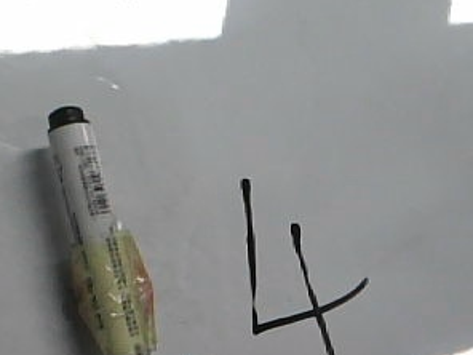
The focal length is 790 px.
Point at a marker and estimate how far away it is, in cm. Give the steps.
Pixel: (107, 266)
Endpoints: (71, 251), (131, 236)
Apparent span = √((131 - 71)² + (251 - 236)²) = 62 px
Physical span ≈ 2.2 cm
Distance from the camera = focal length · physical span / apparent span = 790 · 2.2 / 62 = 28.0 cm
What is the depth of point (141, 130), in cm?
31.2
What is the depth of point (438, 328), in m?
0.350
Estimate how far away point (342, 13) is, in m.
0.360
